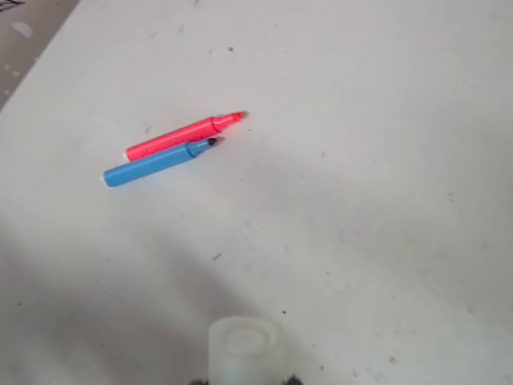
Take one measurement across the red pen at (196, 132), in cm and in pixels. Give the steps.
Physical size: about 11.6 cm
Edge pixels: (127, 157), (243, 116)
Apparent size = sqrt((243 - 127)^2 + (157 - 116)^2) = 123 px
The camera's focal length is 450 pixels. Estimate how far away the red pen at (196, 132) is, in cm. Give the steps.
Distance = focal length * physical size / apparent size = 450 * 11.6 / 123 = 42.4 cm
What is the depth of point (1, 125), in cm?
58.3
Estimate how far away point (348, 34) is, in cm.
36.8
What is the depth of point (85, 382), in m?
0.340
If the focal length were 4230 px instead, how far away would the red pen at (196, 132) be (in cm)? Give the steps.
Distance = focal length * physical size / apparent size = 4230 * 11.6 / 123 = 398.9 cm
